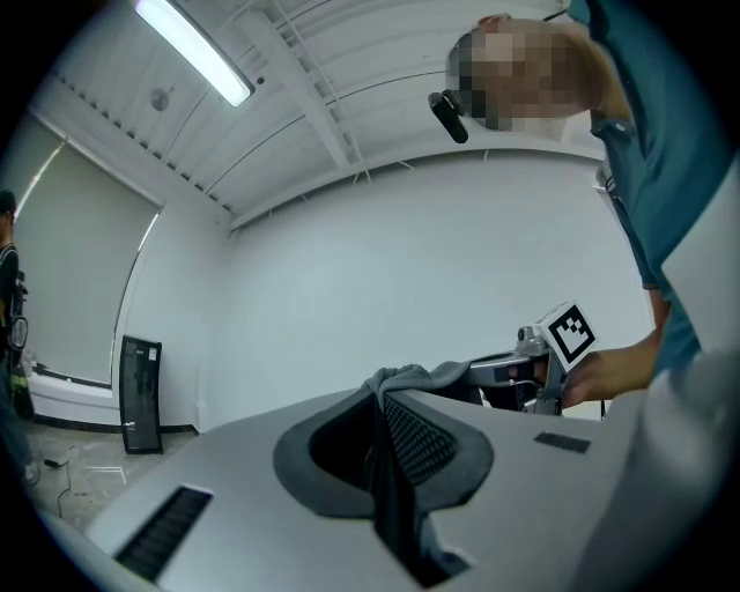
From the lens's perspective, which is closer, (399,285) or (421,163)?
(399,285)

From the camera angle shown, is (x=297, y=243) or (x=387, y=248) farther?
(x=297, y=243)

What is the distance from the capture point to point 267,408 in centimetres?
105.4

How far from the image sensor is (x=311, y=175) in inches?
56.84

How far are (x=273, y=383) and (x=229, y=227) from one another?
2169 millimetres

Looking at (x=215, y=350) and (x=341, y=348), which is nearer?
(x=341, y=348)

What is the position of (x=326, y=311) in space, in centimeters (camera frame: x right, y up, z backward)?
(-30.0, -8.2, -112.3)

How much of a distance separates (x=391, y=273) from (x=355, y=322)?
36.4 centimetres

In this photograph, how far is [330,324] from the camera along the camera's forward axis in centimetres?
108.8

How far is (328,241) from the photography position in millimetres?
1311

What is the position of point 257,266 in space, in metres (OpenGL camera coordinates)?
(-1.168, 0.332, -1.571)

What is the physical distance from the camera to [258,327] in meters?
1.315

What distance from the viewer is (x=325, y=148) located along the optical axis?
48.61 inches

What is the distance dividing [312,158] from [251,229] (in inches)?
47.72

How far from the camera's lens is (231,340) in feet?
4.634

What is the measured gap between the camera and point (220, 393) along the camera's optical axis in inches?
50.68

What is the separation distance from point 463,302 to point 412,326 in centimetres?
30.0
